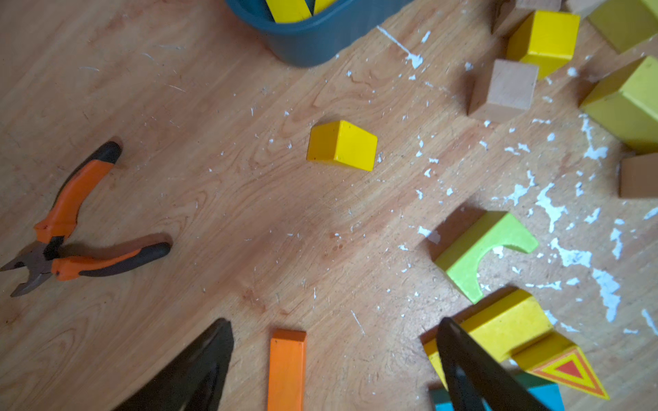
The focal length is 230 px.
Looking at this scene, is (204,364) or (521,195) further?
(521,195)

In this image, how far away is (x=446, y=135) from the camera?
0.19 m

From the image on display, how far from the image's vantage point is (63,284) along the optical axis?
22.8cm

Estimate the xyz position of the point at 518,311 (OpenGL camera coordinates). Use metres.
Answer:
(0.138, -0.078, -0.171)

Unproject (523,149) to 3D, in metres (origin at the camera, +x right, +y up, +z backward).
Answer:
(0.155, 0.038, -0.187)

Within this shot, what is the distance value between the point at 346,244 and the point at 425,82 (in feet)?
0.48

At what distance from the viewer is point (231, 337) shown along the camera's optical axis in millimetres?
101

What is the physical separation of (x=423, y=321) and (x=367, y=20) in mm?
227

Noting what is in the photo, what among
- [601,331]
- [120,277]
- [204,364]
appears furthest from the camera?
[120,277]

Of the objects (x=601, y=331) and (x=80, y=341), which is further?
(x=80, y=341)

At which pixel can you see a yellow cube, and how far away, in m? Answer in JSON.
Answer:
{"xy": [341, 145], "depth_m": 0.175}

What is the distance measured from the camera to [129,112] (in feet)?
0.73

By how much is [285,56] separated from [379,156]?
0.11 metres

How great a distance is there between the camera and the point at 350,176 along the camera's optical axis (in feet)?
0.66

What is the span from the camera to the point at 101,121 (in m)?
0.23

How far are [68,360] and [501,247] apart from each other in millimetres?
413

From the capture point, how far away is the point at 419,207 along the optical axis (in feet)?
0.64

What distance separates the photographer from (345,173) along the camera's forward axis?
0.20m
